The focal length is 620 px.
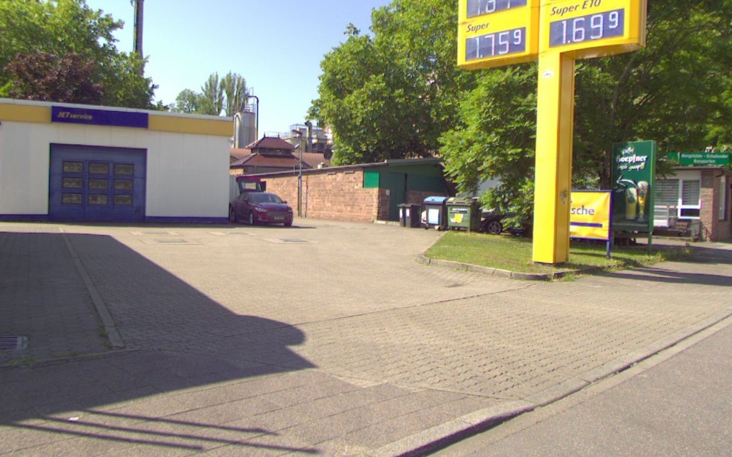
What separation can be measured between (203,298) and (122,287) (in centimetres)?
135

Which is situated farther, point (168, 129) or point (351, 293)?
point (168, 129)

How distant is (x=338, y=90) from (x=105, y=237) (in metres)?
24.8

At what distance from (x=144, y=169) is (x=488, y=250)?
1502cm

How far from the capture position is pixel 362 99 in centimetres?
3583

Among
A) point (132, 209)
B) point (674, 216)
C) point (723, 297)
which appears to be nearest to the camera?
point (723, 297)

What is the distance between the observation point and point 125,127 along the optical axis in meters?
23.8

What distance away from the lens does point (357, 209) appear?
35.3 m

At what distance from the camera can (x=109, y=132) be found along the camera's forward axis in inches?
924

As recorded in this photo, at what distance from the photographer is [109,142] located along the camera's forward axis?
23.5 metres

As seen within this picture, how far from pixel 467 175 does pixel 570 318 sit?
658 inches

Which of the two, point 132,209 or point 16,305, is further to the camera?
point 132,209

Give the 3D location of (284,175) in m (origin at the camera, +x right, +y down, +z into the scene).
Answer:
(-6.01, -3.74, 44.58)

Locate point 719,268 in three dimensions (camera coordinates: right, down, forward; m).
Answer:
(8.85, 0.96, 17.02)

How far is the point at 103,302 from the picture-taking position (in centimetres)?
749

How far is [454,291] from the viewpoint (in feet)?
35.2

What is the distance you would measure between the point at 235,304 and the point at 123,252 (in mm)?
6404

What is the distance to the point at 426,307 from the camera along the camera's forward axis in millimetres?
8741

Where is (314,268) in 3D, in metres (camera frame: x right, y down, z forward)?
(-1.08, 0.80, 12.82)

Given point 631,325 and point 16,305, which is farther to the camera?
point 631,325

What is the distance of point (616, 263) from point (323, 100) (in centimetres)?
2721

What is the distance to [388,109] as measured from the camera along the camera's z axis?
116ft

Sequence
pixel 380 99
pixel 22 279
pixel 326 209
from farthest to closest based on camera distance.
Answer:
pixel 326 209 → pixel 380 99 → pixel 22 279
